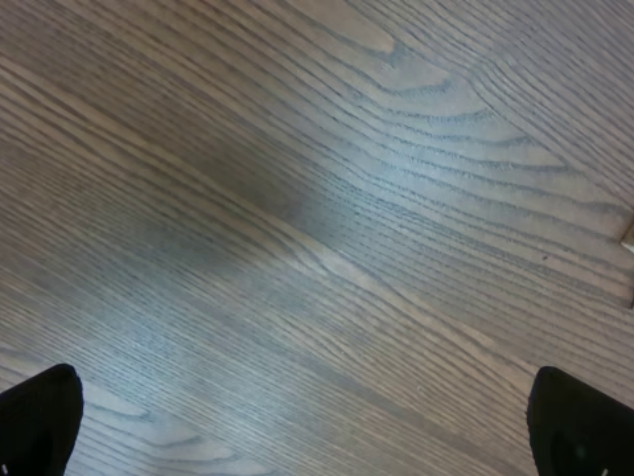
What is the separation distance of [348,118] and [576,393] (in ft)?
0.65

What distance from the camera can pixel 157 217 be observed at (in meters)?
0.25

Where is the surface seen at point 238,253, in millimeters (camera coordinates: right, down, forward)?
(-49, 9, 265)

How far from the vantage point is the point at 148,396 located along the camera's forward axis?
0.926 feet

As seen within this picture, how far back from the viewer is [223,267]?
0.27m

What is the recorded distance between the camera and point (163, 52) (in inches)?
9.17

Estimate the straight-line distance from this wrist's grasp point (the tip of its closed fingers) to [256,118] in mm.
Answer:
186

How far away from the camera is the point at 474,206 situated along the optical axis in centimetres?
27.3

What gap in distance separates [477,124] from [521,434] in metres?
0.23

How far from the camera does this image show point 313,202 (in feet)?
0.86

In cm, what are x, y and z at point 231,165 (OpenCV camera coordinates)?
(-5.0, -4.2, 25.1)

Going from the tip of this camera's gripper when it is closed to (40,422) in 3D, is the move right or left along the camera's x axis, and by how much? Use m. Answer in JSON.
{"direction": "left", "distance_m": 0.047}

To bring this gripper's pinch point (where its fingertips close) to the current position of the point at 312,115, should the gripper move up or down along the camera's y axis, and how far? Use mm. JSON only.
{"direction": "up", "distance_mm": 105}

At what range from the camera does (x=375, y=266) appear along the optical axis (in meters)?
0.28

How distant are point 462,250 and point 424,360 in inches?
3.14

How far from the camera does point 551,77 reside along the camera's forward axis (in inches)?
10.16

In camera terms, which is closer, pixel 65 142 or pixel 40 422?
pixel 40 422

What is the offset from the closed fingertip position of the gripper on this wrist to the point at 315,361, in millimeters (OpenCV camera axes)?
(3, 49, 193)

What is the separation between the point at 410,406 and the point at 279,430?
0.09m

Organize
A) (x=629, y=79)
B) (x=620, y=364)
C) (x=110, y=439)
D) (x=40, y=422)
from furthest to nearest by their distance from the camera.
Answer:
(x=620, y=364) → (x=110, y=439) → (x=629, y=79) → (x=40, y=422)

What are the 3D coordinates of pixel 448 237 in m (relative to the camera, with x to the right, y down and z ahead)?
(0.083, 0.000, 0.276)

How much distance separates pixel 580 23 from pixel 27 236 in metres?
0.35

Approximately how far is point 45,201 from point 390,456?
0.29 metres

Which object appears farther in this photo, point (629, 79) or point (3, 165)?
point (629, 79)

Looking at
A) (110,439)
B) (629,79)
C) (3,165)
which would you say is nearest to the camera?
(3,165)

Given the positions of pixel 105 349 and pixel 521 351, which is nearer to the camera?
pixel 105 349

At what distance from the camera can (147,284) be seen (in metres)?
0.26
